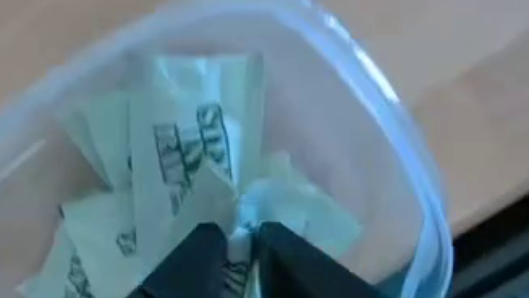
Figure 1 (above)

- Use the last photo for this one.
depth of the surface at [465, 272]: 18.0cm
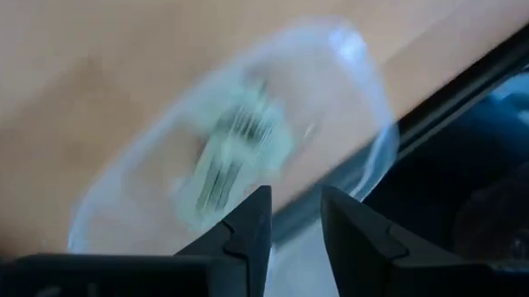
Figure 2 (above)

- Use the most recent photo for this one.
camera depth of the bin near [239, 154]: 17.1cm
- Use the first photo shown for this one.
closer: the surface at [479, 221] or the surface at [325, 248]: the surface at [325, 248]
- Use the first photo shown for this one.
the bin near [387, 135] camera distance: 16.4cm
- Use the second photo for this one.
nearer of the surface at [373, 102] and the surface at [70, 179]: the surface at [70, 179]
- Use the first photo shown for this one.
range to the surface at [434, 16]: 15.7cm
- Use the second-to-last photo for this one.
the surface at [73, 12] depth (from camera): 13.4cm
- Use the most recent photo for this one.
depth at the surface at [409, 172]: 25.0cm
